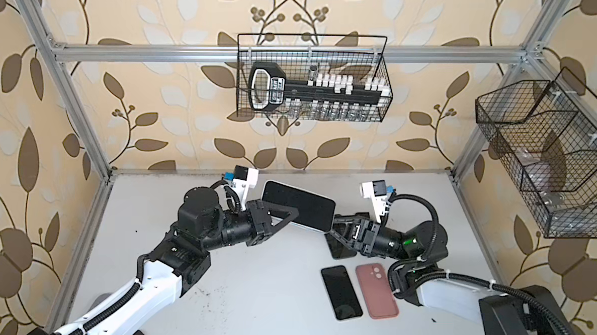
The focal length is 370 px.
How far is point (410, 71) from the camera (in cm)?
98.6
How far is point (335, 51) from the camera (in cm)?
91.1
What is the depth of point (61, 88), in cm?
99.8
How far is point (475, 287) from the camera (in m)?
0.567
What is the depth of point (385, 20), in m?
0.876
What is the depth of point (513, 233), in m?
1.006
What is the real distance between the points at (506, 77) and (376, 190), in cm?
59.1
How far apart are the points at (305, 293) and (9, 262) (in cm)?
68.8
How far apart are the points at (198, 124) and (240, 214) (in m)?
0.542
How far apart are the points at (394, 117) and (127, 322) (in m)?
0.945
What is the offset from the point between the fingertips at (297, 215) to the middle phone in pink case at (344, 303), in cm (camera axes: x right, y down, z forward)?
14.3, 22.5, 22.6
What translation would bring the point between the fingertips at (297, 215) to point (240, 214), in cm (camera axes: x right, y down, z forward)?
-10.7, -0.2, -4.0
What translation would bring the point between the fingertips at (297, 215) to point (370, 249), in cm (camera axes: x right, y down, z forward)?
13.6, 6.5, -1.3
